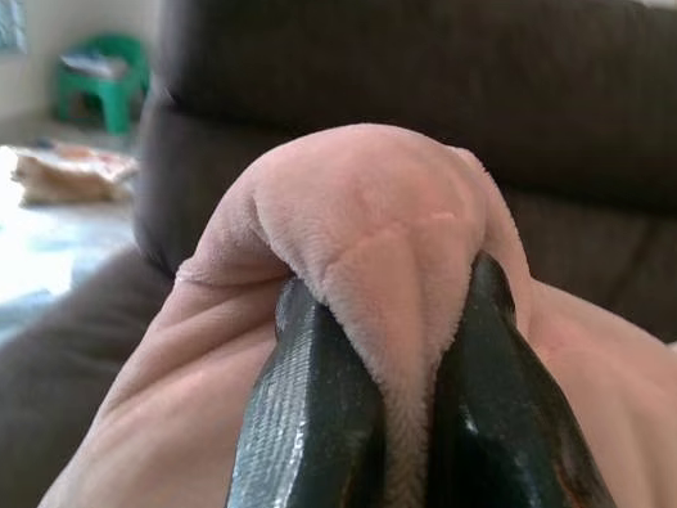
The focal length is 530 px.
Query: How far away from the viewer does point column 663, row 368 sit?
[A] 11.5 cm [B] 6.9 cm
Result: A
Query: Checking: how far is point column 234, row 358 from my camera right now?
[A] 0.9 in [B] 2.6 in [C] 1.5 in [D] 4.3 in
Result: D
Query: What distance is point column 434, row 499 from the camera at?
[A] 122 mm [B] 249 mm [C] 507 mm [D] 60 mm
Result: D
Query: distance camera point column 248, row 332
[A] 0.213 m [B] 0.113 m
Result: B
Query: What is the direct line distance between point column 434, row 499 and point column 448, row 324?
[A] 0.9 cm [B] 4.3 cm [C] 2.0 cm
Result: C
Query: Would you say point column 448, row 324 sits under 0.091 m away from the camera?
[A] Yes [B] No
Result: A
